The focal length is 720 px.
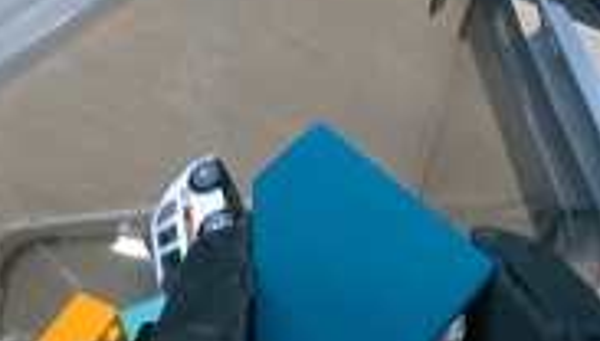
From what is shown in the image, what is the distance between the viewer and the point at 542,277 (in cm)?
8.3

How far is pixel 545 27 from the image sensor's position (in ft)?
0.782

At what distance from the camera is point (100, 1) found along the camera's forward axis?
0.263 meters

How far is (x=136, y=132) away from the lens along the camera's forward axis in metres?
0.311

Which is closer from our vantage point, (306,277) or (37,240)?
(306,277)

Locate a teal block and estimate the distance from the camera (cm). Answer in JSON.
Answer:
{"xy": [355, 273], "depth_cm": 9.1}

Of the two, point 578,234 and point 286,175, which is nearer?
point 286,175

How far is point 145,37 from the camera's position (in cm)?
27.7

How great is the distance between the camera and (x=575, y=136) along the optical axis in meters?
0.205

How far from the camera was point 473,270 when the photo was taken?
0.088 m

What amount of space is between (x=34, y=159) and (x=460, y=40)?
0.186 metres

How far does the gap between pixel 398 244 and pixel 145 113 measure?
0.749 ft

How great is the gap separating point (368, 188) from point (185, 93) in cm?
21.5

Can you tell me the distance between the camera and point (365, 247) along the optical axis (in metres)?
0.092

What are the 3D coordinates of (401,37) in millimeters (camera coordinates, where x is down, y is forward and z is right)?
(-50, 275, 39)

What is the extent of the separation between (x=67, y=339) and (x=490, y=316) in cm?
20.7

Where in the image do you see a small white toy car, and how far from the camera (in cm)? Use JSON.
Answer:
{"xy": [195, 204], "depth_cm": 28.6}

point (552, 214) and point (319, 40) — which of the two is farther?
point (319, 40)

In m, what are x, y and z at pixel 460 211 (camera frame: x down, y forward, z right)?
(0.015, 0.260, 0.059)
